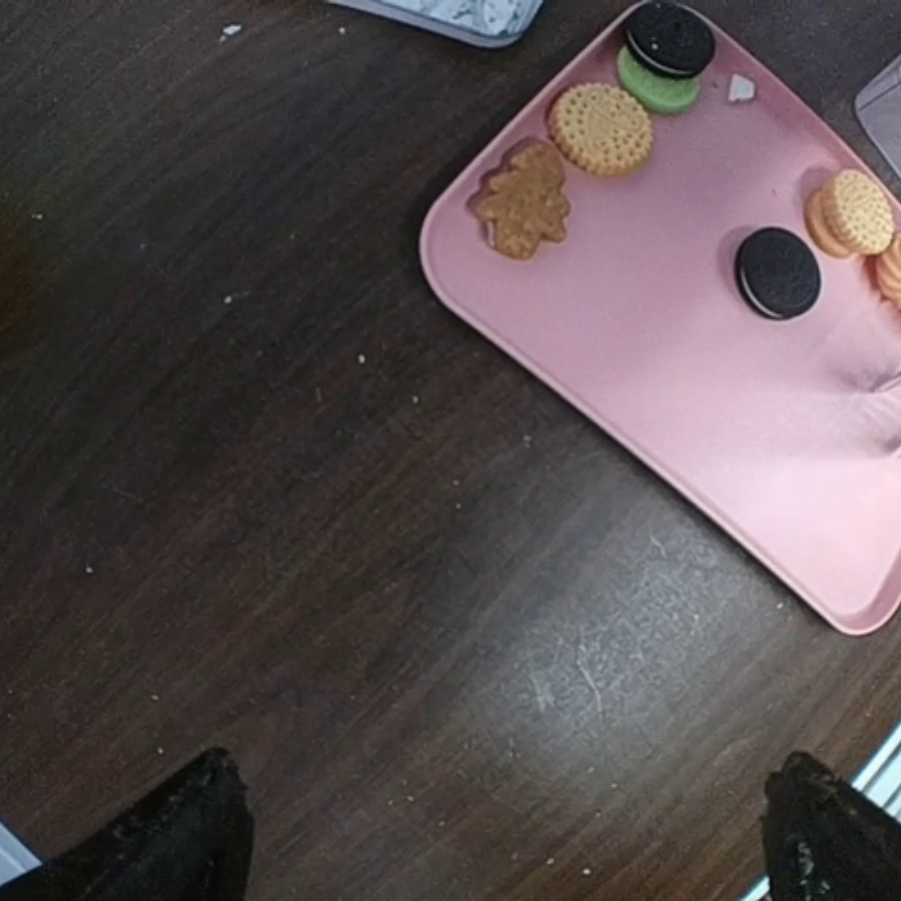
Which side of the black sandwich cookie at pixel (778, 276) is its far side from the gripper, right or left, as the camera sees it?
1: left
2: right
2
If you stood in front of the camera, facing it, which way, left or right, would you turn your head to look straight at the black sandwich cookie?
1: right
2: left
2
